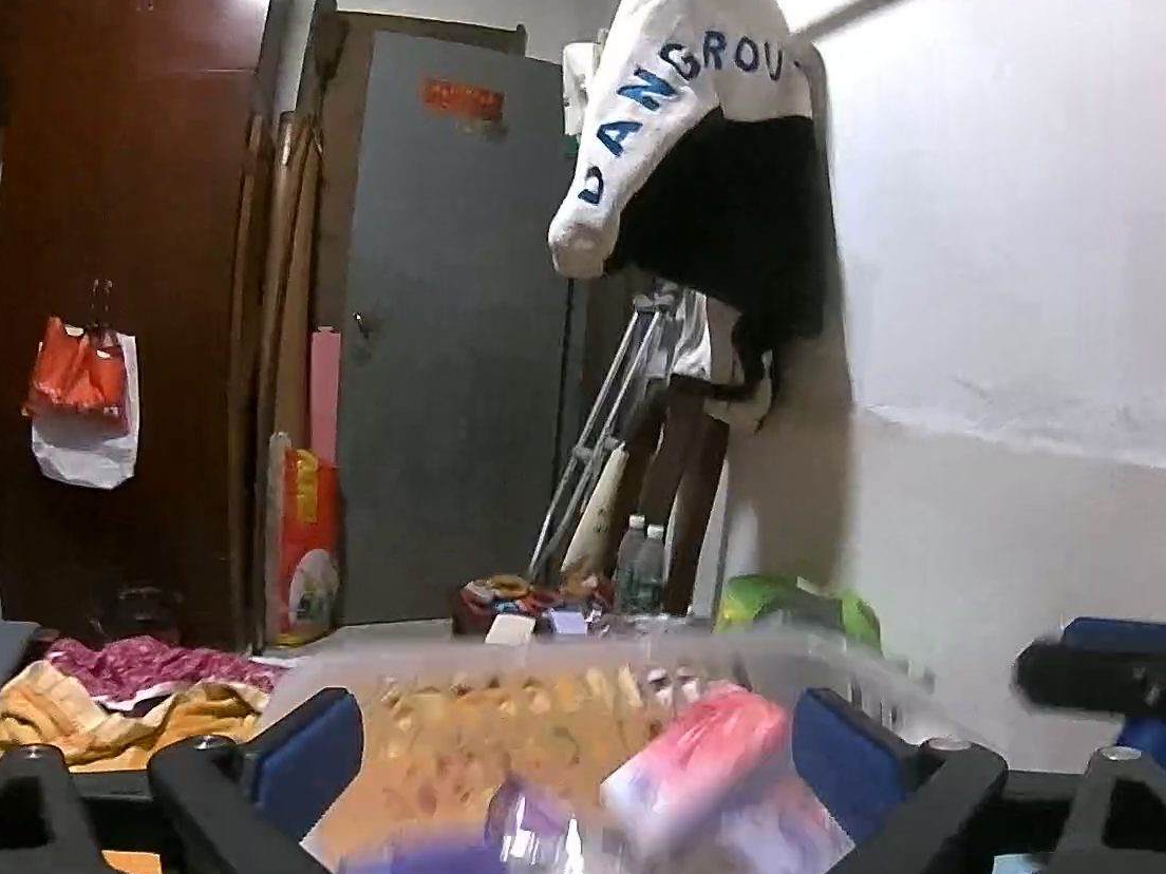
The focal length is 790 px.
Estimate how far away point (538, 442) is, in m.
2.71
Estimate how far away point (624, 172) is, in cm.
102.5
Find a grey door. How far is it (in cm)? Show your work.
Position in the image: (461, 322)
Endpoints: (343, 326), (565, 341)
Size in the image = √((565 - 343)² + (341 - 326)²) = 223 px
True size ≈ 75.2 cm
Depth = focal length · true size / size in the image = 790 · 75.2 / 223 = 266.4 cm
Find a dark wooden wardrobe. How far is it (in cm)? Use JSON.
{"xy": [144, 247], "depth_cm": 186.5}
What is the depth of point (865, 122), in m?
1.12
